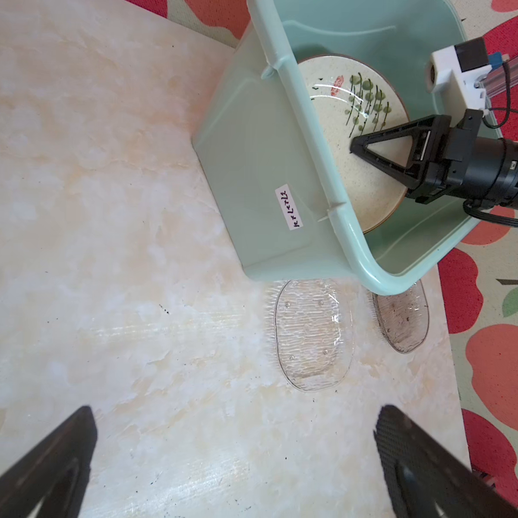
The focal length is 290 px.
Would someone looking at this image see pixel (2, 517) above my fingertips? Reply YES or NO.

NO

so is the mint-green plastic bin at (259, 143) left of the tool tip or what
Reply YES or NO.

NO

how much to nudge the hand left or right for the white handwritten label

right 4.4 centimeters

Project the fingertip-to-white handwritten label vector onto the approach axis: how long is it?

approx. 19.3 centimeters

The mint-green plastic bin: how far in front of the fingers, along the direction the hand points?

approx. 21.3 centimeters

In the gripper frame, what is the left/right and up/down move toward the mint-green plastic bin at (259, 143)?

right 2.3 centimeters, up 5.4 centimeters

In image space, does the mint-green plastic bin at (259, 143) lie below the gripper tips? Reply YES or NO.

NO

